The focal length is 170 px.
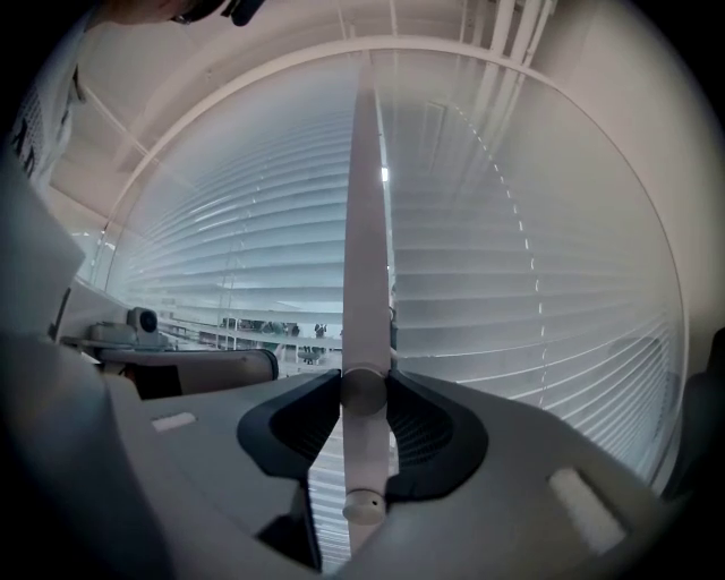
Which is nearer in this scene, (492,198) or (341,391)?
(341,391)

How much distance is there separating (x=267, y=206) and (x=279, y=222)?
0.134ft

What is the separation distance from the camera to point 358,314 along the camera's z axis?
111mm

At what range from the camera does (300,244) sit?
18.3cm

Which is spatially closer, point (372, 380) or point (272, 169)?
point (372, 380)

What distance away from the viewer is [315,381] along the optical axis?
0.083 meters

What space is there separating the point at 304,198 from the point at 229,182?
7.66 inches

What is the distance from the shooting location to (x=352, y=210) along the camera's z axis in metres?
0.127

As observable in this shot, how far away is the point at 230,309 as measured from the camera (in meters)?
0.177

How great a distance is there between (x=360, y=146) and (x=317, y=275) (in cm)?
13.8

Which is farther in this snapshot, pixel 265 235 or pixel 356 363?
pixel 265 235

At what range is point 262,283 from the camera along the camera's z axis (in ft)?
0.586

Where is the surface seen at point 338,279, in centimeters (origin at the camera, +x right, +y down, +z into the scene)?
(-2.5, -0.8, 16.9)

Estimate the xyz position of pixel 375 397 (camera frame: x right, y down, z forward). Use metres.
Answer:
(0.008, 0.071, 0.098)

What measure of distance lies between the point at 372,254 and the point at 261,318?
0.463ft

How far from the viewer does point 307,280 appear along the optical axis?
173mm

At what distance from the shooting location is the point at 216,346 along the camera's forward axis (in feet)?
0.559

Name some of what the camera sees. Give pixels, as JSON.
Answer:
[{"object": "tilt wand", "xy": [364, 227]}]
